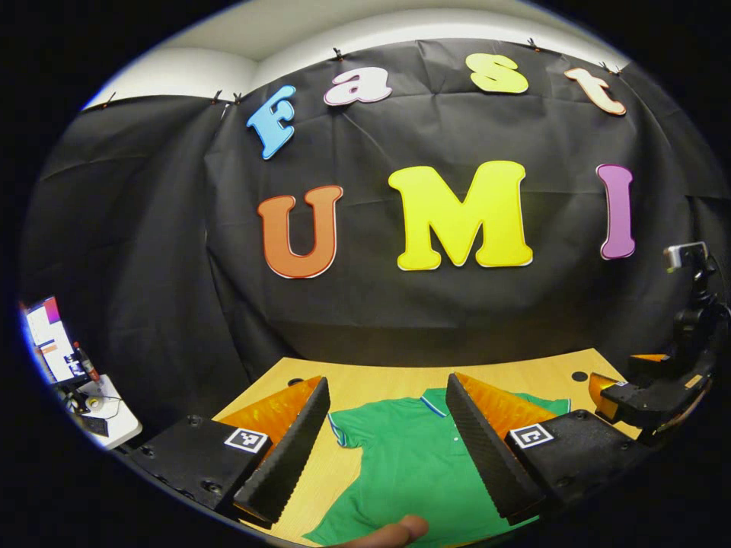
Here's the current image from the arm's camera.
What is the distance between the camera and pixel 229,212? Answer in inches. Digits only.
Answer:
27.5
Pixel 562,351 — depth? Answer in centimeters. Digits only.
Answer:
52.2
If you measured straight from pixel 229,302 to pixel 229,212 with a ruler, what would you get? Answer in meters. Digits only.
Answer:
0.354
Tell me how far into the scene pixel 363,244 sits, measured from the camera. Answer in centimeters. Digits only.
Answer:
62.4
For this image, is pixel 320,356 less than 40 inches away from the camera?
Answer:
Yes.
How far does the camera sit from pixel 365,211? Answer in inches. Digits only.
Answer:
24.2
